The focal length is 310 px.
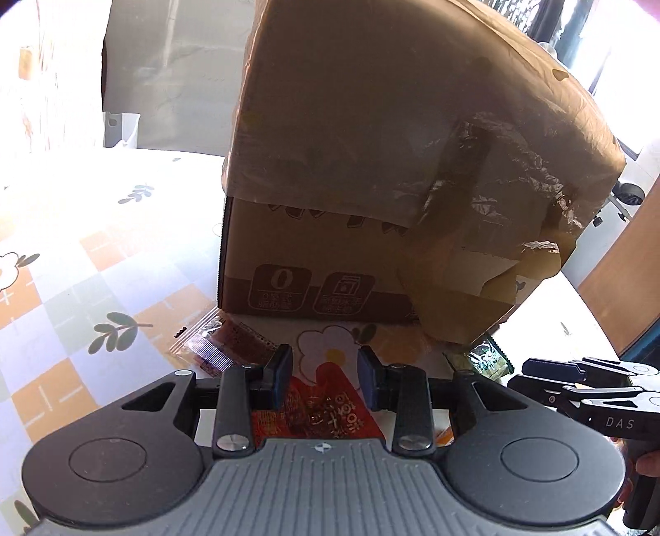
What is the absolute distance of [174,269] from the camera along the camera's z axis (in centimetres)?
22.2

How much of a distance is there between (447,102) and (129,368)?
8.86 inches

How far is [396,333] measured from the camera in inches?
9.66

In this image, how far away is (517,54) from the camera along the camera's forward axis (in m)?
0.091

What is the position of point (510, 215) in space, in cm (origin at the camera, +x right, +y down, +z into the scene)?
(12.0, -4.1, 16.9)

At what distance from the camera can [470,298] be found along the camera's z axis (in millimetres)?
160

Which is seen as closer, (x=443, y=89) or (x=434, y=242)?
(x=443, y=89)

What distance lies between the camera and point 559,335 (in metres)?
0.324

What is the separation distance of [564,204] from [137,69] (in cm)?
140.8

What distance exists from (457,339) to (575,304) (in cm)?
45.6

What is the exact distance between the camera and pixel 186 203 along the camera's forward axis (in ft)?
0.926

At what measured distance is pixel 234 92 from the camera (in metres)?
1.103

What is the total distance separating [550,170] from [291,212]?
165 mm

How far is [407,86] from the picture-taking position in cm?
10.8

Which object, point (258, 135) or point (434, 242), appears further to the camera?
point (434, 242)

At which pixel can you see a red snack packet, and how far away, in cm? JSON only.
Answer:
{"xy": [326, 412], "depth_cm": 18.0}

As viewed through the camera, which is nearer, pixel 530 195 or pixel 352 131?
pixel 352 131

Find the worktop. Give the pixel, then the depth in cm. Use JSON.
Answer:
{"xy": [83, 268], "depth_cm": 19.0}

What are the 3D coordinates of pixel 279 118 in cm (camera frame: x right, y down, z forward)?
(-1.8, -6.8, 11.6)
